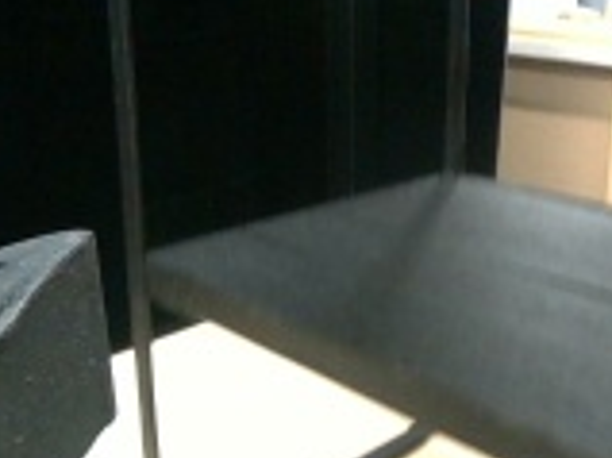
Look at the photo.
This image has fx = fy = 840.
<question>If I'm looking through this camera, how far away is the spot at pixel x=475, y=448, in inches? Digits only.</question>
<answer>8.9</answer>
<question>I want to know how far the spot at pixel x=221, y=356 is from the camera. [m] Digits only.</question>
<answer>0.620</answer>
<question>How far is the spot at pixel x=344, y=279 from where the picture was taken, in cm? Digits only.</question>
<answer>30.8</answer>
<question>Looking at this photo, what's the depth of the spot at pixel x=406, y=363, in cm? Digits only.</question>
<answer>24.4</answer>
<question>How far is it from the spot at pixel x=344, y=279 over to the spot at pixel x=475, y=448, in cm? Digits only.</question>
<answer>9.8</answer>
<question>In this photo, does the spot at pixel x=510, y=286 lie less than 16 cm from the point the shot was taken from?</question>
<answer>No</answer>
